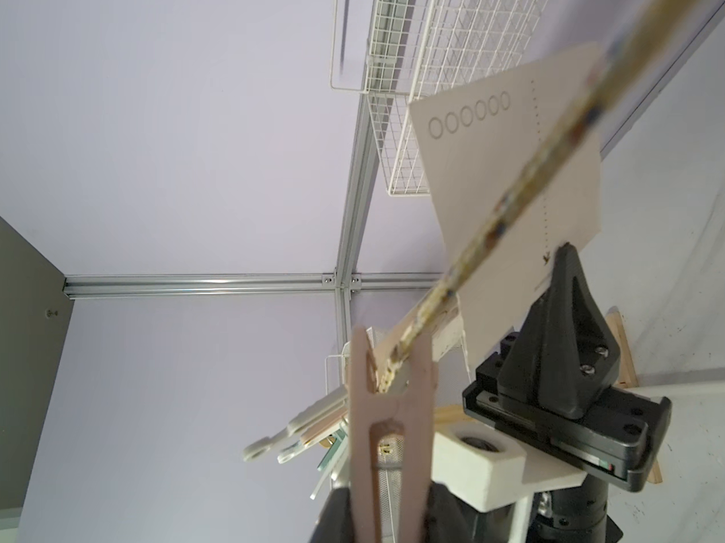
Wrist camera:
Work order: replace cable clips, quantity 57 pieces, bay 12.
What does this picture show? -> It shows two robot grippers in a pale-walled workspace, one holding a speckled rod and the other holding a card.
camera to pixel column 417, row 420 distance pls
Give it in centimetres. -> Close to 8.9cm.
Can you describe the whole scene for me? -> A pale pink gripper in the foreground holds a thin, speckled rod that runs up toward the top right. Beyond it, a black robot gripper holds a pale card with a row of circles and a dotted line on it. Behind them are plain pale walls with metal framing and white wire baskets.
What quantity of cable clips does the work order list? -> The work order lists 57 pieces.
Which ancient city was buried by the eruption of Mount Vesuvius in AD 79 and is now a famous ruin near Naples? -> The city was Pompeii.
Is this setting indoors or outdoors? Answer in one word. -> Indoors
